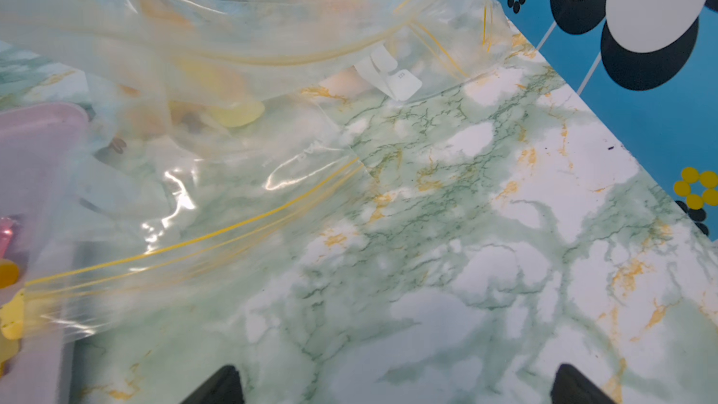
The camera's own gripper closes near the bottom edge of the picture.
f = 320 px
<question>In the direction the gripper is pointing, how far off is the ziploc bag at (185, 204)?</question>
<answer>0.118 meters</answer>
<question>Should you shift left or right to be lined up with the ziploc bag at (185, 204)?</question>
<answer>Left</answer>
